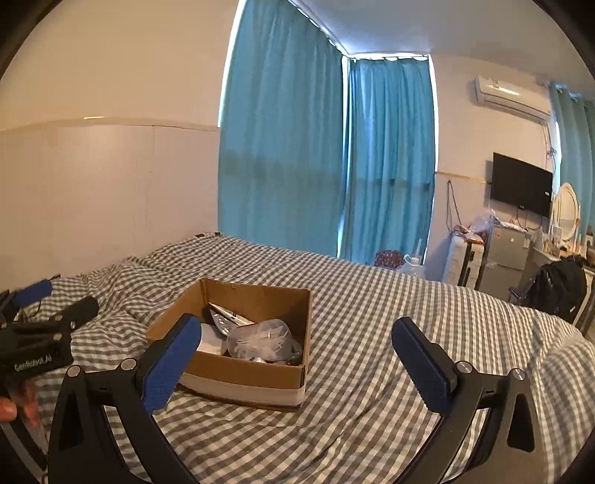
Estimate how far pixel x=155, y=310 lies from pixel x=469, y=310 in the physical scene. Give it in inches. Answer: It's about 26.2 inches.
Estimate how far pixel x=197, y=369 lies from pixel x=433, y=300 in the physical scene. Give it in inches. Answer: It's about 18.9 inches.
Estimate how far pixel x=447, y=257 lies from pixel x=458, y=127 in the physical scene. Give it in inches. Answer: It's about 46.7 inches.
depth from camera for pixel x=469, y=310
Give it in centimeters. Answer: Roughly 38.2 centimeters from the viewpoint.
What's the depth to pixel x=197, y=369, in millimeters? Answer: Roughly 225 millimeters.
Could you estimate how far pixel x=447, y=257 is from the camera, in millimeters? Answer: 1695 millimeters or so.
